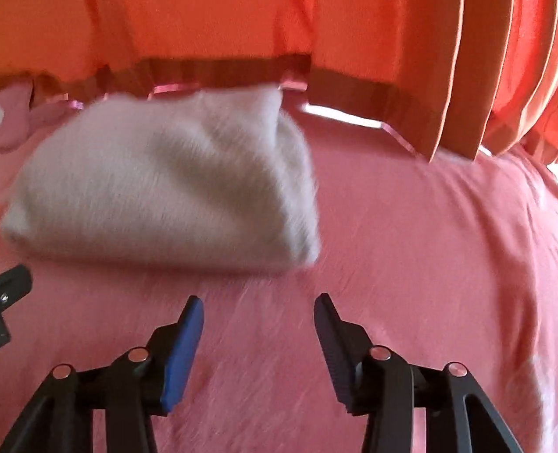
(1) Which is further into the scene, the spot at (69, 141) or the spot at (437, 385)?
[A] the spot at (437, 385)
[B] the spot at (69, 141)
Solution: B
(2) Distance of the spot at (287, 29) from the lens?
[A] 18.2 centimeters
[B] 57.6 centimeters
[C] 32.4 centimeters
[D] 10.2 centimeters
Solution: C
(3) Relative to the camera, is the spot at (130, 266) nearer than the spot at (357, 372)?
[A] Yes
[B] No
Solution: B
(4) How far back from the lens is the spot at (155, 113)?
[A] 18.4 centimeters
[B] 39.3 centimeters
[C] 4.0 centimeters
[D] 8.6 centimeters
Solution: A
